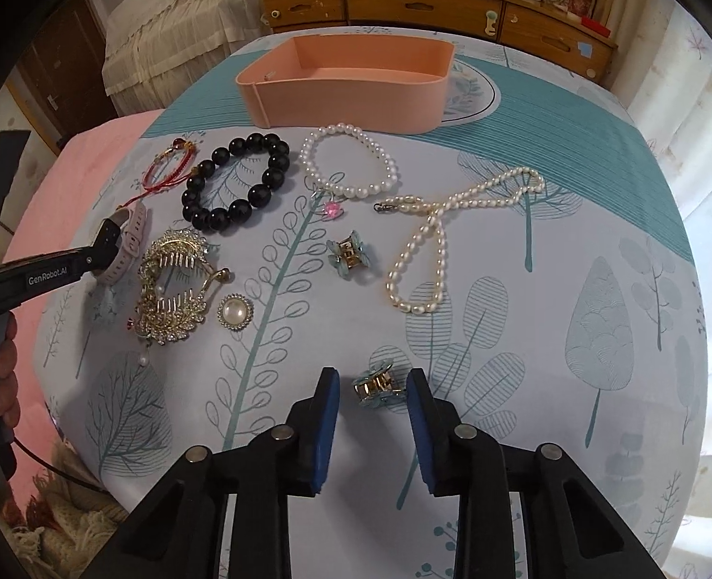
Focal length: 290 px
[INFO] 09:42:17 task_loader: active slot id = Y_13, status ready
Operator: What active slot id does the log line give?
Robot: Y_13
Operator: What's the depth of the gold hair comb at (171,286) in this frame?
Robot: approximately 0.164 metres
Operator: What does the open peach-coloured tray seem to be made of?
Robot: Plastic
Operator: What's the camera depth reading for the point at (287,383)?
Robot: approximately 0.132 metres
Operator: is the point at (388,279) more distant from the lens than the point at (181,105)
Answer yes or no.
Robot: no
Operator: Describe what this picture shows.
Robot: A gripper reaches over a table with a leaf-and-tree patterned cloth, where jewellery, hair accessories and an open tray are laid out.
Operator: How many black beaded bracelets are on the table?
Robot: One
Operator: Which of these is closer to the viewer: the point at (555,281) or the peach box at (345,86)?
Robot: the point at (555,281)
